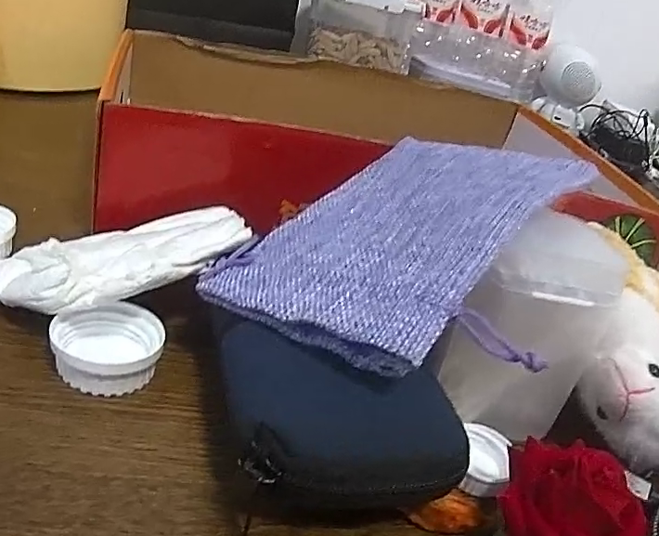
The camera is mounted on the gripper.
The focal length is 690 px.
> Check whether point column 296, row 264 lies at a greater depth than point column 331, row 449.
yep
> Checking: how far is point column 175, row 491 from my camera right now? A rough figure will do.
0.20 m
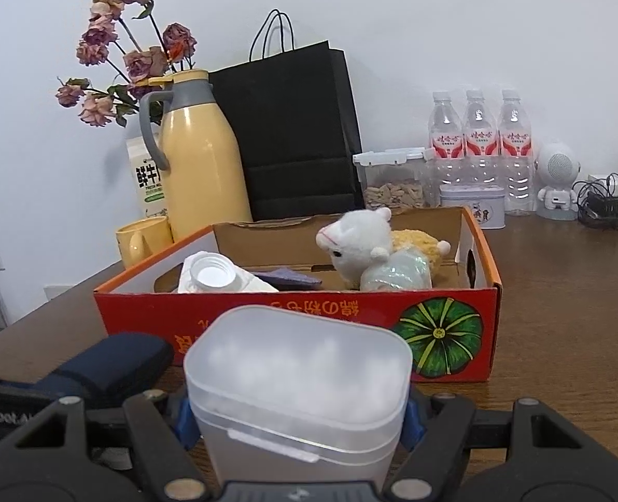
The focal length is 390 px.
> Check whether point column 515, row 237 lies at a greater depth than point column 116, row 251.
nope
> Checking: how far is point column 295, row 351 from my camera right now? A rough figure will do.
0.10 m
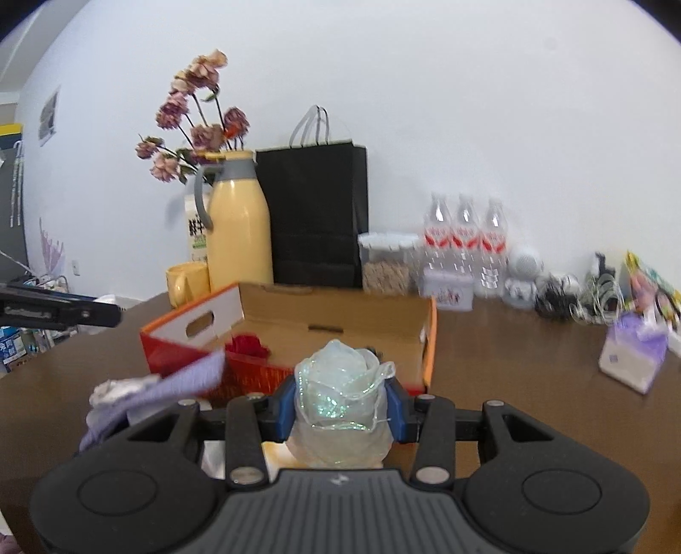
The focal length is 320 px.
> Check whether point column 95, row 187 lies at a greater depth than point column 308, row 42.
yep
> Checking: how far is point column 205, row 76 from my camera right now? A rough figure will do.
0.43 m
